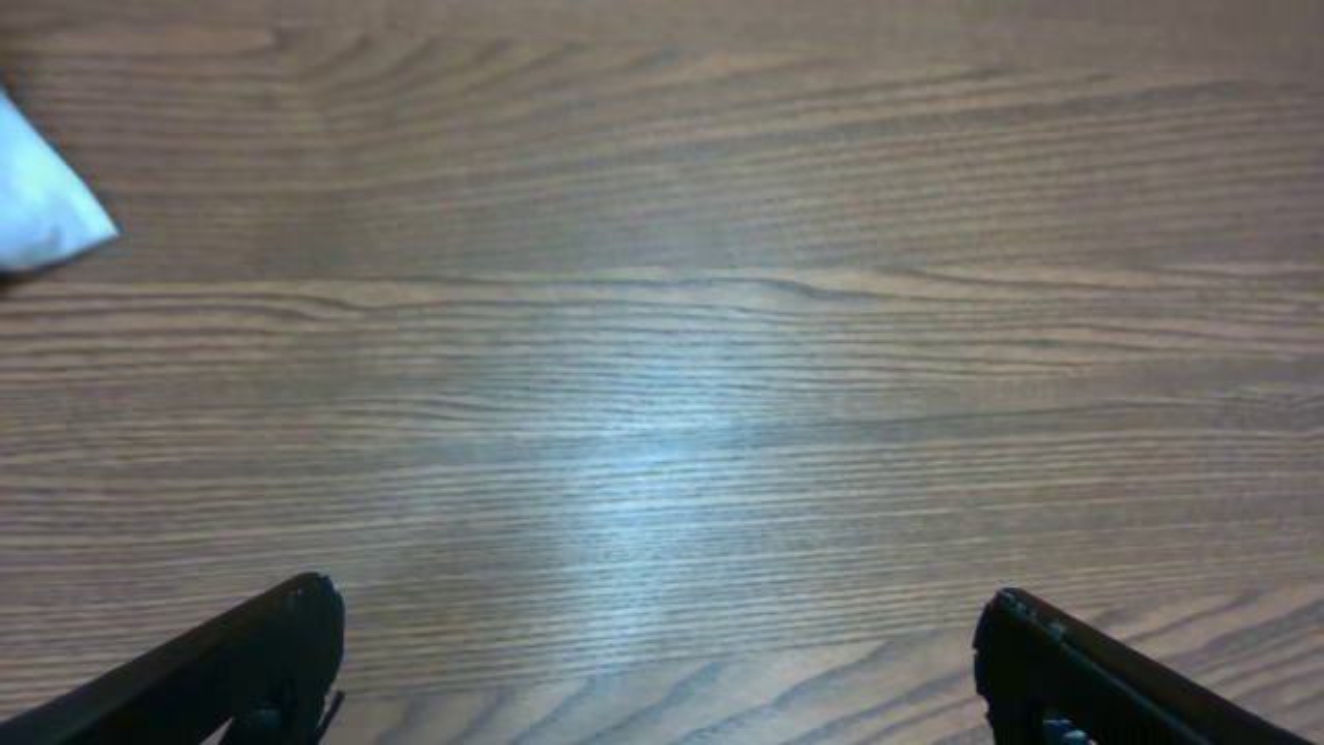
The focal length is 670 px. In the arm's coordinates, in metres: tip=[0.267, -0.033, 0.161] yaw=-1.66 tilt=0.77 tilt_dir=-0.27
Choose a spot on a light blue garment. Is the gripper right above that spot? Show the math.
Light blue garment: pixel (56, 224)
Spot straight below the gripper: (582, 591)
Offset right in the picture ≈ -0.201 m
Offset up in the picture ≈ 0.127 m
Picture right, in the arm's axes = (cos(yaw), sin(yaw)) = (cos(-1.66), sin(-1.66)) = (-0.089, -0.996)
Picture up, in the arm's axes = (-sin(yaw), cos(yaw)) = (0.996, -0.089)
Move = offset right × picture right + offset up × picture up = -0.201 × (-0.089, -0.996) + 0.127 × (0.996, -0.089) = (0.144, 0.189) m
Target = tip + move = (0.267, -0.033) + (0.144, 0.189) = (0.411, 0.156) m
Length of the move = √(0.144² + 0.189²) = 0.238 m
Lined up (within 0.02 m)? 0.238 ≥ 0.02, so no
